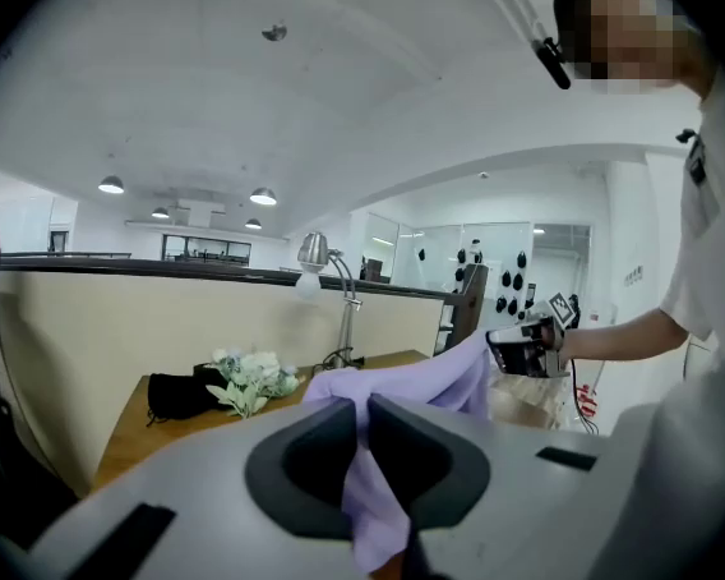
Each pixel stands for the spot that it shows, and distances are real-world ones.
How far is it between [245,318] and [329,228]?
13.235ft

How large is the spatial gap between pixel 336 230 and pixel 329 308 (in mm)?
3624

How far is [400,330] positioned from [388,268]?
355.5 centimetres

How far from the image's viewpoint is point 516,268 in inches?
102.99

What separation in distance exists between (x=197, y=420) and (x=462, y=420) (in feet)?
1.488

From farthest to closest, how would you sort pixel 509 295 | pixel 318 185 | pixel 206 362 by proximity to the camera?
1. pixel 318 185
2. pixel 509 295
3. pixel 206 362

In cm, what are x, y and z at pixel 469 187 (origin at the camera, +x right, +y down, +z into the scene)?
(200.2, -195.5, 316.4)

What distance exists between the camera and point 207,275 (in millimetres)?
404

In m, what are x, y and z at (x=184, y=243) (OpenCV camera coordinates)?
(-4.910, -1.366, 4.125)

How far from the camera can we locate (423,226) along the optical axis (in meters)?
4.158

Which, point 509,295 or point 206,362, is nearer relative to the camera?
point 206,362

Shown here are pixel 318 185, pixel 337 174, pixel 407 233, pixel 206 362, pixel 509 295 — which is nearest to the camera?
pixel 206 362

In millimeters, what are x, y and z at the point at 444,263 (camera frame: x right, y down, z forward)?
(1665, -541, 3734)

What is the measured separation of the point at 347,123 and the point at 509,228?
3.121m

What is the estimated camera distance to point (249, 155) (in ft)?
9.620

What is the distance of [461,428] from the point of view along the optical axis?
0.212ft

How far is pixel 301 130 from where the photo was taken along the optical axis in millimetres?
2589

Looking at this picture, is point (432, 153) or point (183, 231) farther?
point (183, 231)

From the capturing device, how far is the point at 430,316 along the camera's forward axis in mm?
934

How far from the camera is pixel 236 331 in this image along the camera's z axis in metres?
0.445

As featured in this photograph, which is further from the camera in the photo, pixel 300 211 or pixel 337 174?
pixel 300 211

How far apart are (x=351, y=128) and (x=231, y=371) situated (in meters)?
3.629

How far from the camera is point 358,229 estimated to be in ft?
11.667
